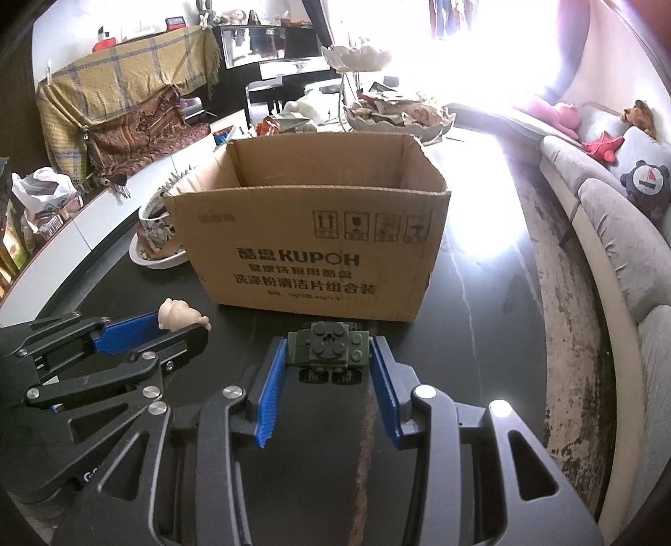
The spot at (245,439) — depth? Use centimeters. 6.2 centimeters
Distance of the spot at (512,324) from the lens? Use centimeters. 24.4 centimeters
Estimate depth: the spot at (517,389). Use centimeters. 19.1 centimeters
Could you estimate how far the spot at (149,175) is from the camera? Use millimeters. 1048 millimeters
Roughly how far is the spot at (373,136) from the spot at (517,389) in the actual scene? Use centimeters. 31.6 centimeters
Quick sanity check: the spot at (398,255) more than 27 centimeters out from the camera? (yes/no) no
